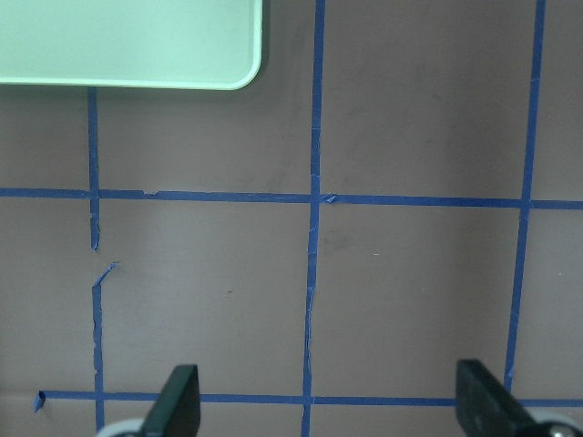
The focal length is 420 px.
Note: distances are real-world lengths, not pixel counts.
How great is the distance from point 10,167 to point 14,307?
0.16 m

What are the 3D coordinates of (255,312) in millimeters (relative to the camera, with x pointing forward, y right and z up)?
(485, -43, -106)

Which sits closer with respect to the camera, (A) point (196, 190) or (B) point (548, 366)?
(A) point (196, 190)

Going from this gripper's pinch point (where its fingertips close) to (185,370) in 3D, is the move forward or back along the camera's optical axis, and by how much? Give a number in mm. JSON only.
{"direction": "back", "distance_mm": 21}

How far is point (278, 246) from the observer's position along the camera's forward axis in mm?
475

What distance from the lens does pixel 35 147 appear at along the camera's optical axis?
0.46 m

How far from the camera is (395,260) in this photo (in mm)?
480

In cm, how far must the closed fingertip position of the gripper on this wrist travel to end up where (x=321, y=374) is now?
35.7

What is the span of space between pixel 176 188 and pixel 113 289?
0.14m

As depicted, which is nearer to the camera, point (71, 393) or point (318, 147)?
point (318, 147)

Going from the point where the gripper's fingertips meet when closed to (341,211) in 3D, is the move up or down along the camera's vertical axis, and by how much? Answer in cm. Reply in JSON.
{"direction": "up", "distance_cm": 6.7}

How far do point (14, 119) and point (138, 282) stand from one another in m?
0.22

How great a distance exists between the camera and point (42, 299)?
479 mm

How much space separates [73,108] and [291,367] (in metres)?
0.38

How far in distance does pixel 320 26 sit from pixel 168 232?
0.28 metres

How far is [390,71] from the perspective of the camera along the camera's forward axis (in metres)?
0.45

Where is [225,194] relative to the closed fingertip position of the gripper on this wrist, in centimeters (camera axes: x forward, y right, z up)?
(30.7, -8.6, 8.6)

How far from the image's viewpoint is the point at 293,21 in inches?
17.54

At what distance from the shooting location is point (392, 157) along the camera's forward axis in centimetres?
46.5

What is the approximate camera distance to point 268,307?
1.588 feet

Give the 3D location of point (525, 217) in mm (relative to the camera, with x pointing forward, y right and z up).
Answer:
(475, 262, 3)

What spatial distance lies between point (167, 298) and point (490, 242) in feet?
1.22

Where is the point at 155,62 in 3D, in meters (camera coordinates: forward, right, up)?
(0.446, -0.145, 0.166)

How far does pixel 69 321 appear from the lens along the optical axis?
18.99 inches
